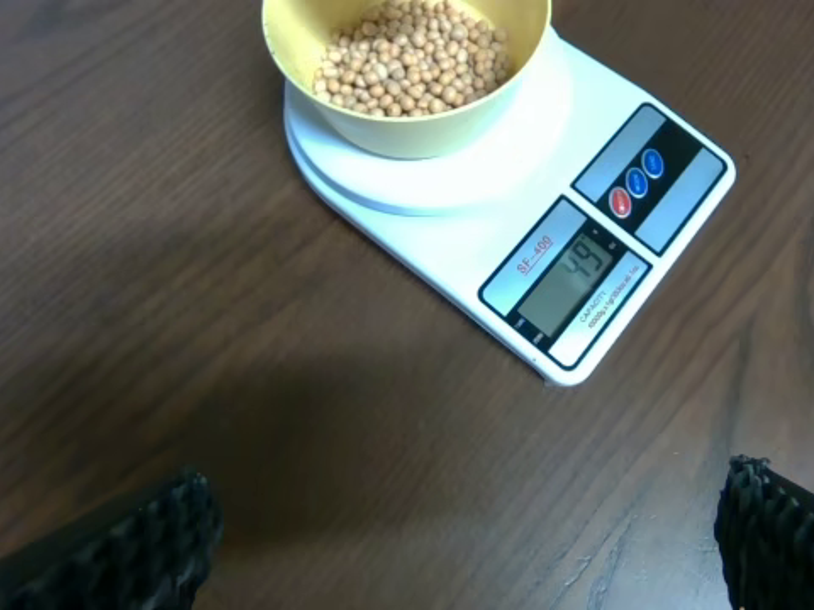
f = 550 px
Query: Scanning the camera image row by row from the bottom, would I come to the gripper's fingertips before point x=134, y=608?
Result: No.
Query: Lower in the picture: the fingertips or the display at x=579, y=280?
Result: The fingertips are lower in the picture.
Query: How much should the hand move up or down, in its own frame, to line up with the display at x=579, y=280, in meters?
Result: The gripper should go 0.029 meters down.
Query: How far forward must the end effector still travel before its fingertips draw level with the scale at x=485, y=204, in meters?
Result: About 0.182 meters along the axis.
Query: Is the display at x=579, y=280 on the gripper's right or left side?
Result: I'm going with right.
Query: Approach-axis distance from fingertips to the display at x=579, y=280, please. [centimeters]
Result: Something like 16.3 centimeters.
